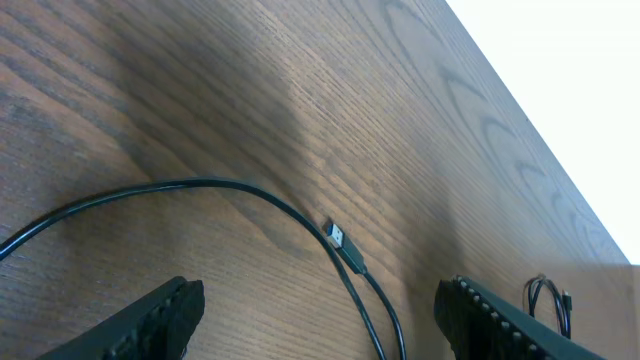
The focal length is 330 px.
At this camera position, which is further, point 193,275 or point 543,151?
point 543,151

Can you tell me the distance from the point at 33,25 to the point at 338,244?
0.626ft

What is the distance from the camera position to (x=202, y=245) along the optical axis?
17.2cm

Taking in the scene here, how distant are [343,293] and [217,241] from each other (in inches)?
3.90

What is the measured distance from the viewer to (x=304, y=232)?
21.4 centimetres

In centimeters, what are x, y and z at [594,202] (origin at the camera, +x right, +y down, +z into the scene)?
(56.1, 4.5, 66.4)

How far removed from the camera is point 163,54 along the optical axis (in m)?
0.173

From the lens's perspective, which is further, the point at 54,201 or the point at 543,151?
the point at 543,151

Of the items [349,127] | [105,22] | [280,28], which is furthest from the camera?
[349,127]

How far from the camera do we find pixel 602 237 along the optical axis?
70.8 centimetres

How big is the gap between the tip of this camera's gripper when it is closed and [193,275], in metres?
0.098

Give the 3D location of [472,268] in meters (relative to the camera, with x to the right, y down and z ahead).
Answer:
(0.158, 0.093, 0.342)

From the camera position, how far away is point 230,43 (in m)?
0.199

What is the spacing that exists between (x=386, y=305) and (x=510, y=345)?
0.651 ft

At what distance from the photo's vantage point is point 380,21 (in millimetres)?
299

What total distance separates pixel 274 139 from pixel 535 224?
43.9cm

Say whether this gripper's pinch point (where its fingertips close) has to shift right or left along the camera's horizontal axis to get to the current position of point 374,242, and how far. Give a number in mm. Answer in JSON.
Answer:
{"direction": "right", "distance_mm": 41}

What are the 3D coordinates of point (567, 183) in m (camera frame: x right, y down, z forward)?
(0.458, 0.005, 0.602)

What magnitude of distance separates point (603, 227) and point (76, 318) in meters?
0.948

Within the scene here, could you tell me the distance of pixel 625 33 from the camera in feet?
1.267

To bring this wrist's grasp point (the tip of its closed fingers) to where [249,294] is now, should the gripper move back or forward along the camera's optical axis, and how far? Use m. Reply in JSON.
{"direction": "forward", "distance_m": 0.089}

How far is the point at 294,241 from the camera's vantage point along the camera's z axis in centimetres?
20.8

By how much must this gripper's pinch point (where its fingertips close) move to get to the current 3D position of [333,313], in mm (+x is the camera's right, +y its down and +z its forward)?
(8, 56, 125)

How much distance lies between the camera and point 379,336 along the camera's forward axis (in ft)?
0.801

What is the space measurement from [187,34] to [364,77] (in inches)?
5.68

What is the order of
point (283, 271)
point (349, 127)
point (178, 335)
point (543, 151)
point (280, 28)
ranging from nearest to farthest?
point (178, 335)
point (283, 271)
point (280, 28)
point (349, 127)
point (543, 151)
